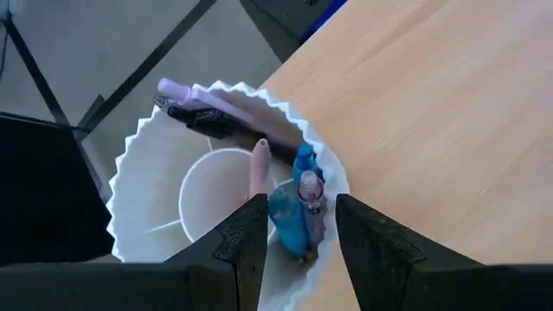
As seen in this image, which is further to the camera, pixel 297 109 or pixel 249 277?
pixel 297 109

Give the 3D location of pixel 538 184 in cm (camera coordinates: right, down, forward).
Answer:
(17.9, 1.8, 19.0)

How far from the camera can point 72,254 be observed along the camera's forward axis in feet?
3.657

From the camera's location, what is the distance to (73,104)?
1563 millimetres

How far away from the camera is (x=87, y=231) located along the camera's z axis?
1.226 metres

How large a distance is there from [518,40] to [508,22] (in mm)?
15

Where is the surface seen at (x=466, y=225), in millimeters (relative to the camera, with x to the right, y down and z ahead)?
(136, 49, 201)

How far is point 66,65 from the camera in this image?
161.3 centimetres

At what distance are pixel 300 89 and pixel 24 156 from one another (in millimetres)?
1475

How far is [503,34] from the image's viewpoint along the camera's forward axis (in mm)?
205

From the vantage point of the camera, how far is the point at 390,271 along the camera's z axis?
65mm

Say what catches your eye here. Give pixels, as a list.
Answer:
- white fluted pen cup [148, 203]

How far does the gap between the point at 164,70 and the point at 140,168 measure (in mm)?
1387

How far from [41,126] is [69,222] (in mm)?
539

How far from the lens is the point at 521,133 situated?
0.642ft

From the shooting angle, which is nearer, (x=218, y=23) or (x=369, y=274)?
(x=369, y=274)

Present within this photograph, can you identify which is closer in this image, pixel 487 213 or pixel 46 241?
pixel 487 213

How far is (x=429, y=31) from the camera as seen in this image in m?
0.220
